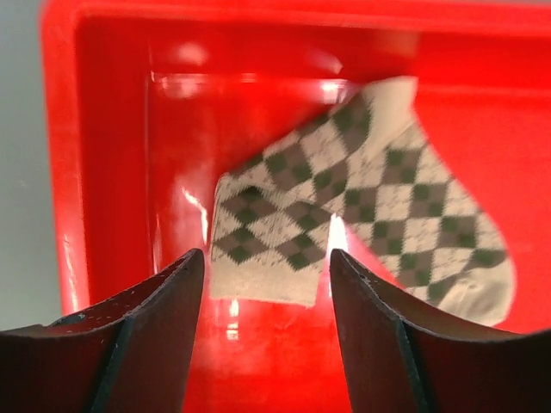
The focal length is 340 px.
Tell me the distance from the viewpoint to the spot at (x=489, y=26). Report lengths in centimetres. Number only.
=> 14.7
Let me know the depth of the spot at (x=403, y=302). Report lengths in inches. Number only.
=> 3.4
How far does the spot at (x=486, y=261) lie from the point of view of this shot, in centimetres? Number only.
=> 22.7
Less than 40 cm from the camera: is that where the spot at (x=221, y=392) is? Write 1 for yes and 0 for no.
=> 1
